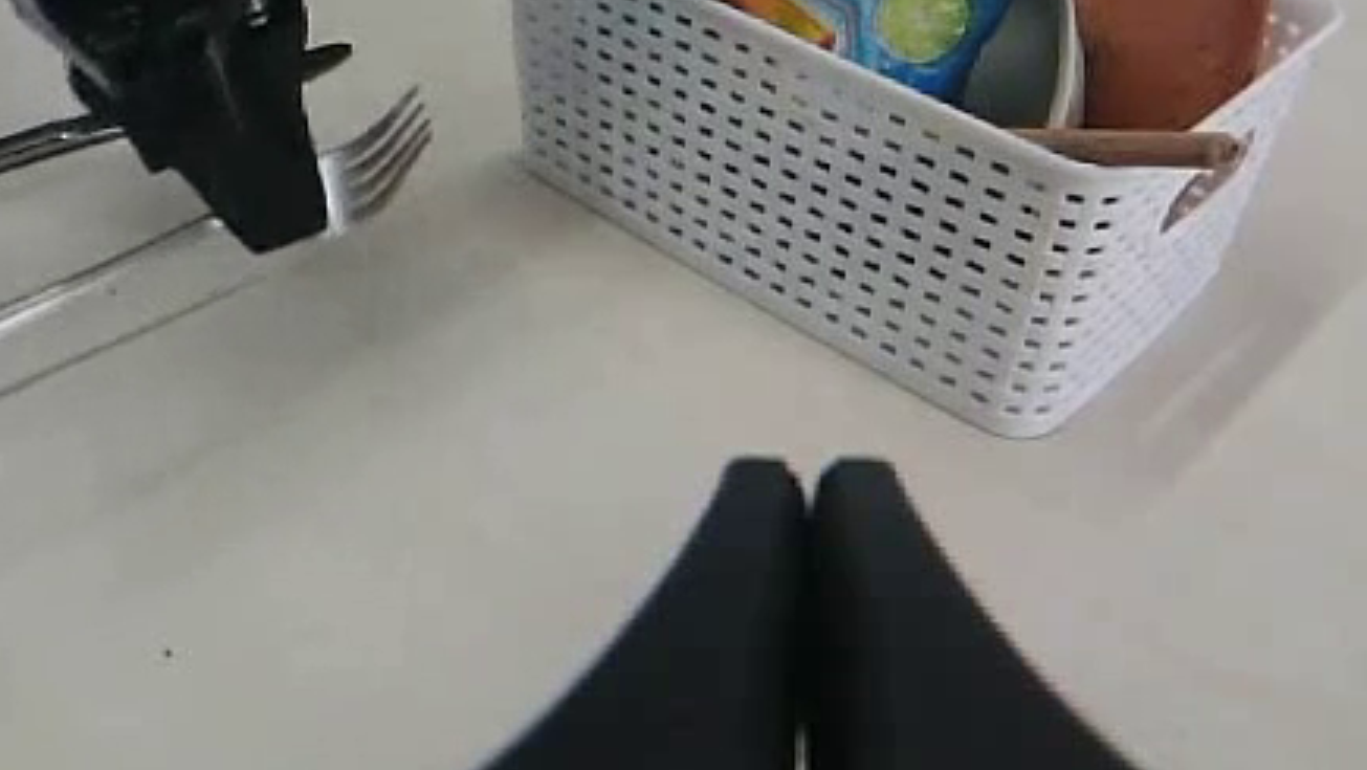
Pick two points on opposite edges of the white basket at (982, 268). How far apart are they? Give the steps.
True size ≈ 21.7 cm
Opposite edges: (519, 70), (1234, 228)
Apparent size = √((1234 − 519)² + (228 − 70)²) = 732 px
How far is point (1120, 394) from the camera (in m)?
0.43
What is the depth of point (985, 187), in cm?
36.8
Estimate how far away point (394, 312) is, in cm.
43.1
